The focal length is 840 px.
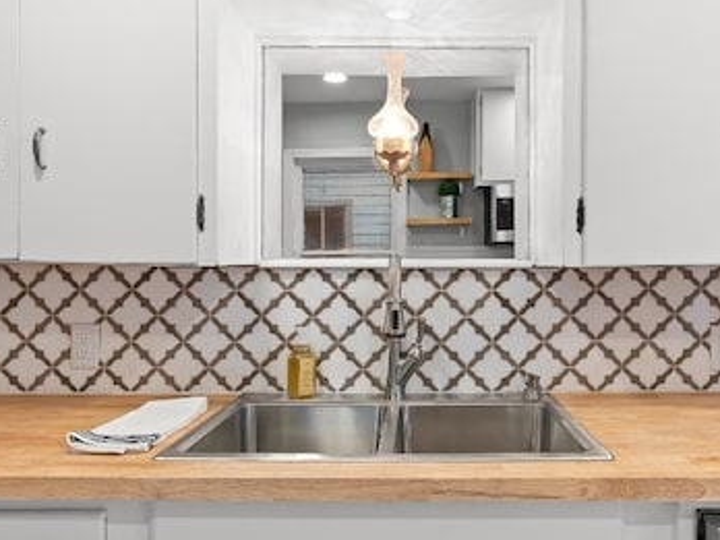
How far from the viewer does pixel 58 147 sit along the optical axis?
178cm

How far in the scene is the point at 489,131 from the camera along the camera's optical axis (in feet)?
6.71

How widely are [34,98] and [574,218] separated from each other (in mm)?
1167

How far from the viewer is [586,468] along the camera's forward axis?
133 centimetres

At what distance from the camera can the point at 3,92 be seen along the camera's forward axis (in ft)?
5.86

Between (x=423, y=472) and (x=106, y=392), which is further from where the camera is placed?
(x=106, y=392)

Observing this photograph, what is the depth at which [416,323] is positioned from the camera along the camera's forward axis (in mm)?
2086

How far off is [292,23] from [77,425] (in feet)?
3.26

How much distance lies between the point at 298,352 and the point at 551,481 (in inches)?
35.2

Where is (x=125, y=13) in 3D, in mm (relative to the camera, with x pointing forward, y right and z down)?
(1792, -491, -536)

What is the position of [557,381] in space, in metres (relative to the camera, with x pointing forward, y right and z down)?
(2.09, 0.50, 0.28)

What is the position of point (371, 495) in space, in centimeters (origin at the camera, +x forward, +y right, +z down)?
(129, 2, 35)

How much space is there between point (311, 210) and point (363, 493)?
931 millimetres

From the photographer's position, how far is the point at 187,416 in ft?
5.54

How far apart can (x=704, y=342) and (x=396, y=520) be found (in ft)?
3.74

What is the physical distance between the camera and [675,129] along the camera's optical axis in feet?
5.77

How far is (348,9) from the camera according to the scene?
6.22 ft

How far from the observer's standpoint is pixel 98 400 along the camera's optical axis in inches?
81.2

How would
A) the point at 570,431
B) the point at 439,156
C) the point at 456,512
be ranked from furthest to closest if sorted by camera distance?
the point at 439,156
the point at 570,431
the point at 456,512

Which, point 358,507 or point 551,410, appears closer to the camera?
point 358,507

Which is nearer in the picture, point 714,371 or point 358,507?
point 358,507

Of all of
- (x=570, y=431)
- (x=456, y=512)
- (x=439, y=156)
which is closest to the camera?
(x=456, y=512)

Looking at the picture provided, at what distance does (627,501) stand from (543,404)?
661mm
